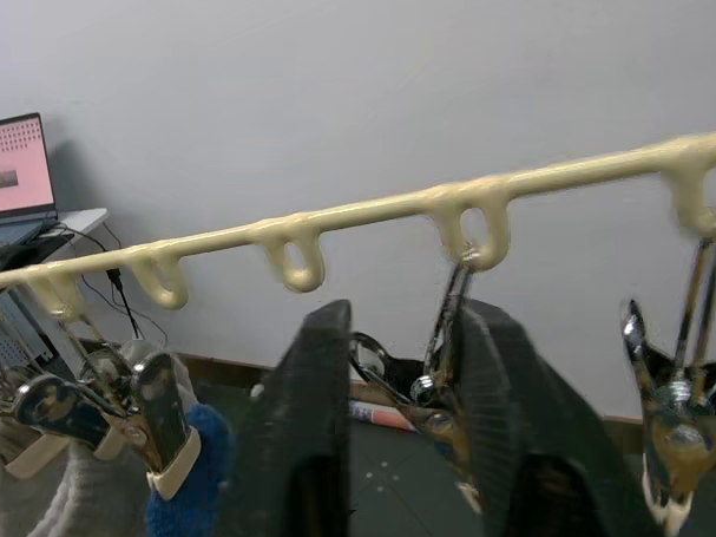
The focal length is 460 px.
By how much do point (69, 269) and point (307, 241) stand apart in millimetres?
71

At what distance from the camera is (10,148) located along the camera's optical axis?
1017mm

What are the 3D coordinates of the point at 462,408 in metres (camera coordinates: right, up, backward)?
(0.020, -0.027, -0.088)

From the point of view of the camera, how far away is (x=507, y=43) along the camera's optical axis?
687 millimetres

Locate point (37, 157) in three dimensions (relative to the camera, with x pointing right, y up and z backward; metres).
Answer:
(-0.706, 0.244, -1.005)

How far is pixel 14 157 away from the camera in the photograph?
1020mm

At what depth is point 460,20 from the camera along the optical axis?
2.267 feet

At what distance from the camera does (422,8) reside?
0.699 m

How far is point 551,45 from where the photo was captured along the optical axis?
2.197ft

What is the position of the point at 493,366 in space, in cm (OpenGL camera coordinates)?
(2.2, -1.6, -7.6)

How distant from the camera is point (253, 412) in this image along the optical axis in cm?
6.9

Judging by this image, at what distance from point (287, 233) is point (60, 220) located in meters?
1.119

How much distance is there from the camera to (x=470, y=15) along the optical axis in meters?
0.685

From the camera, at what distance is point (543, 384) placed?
0.233 feet

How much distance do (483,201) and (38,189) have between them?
119.3 centimetres
